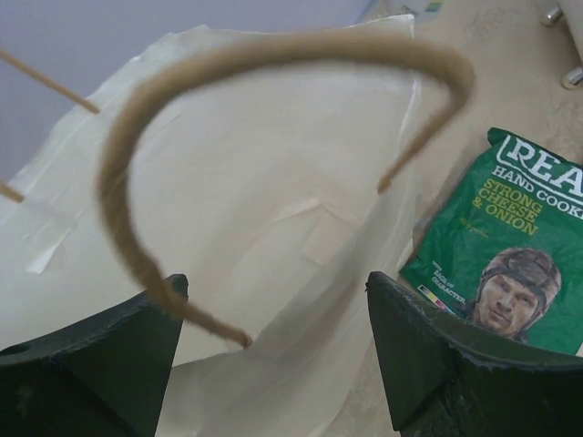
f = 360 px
What's the horizontal offset of the green bag seen at (496, 261) from the tool tip in this view (centimetres)? Round it. Return JSON. Use signs: + is right.
Answer: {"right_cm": 24}
From the tips of the fingers, how far forward along the approach axis is the green bag seen at (496, 261) (centimetres)? Round it. Return JSON.
Answer: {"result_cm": 16}
